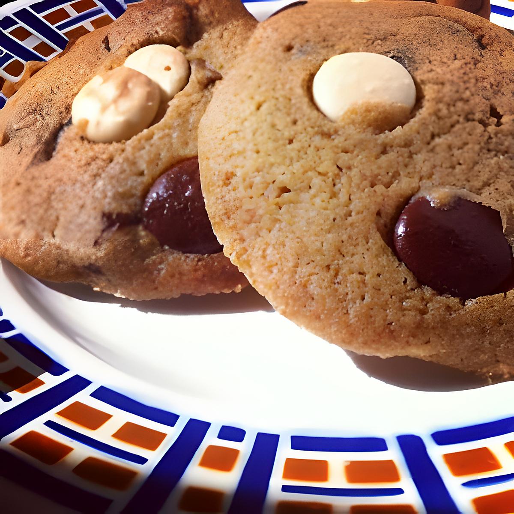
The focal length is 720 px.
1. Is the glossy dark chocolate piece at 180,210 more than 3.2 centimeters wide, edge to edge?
no
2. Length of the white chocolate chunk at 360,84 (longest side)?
2 centimeters
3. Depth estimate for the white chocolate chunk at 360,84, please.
12 centimeters
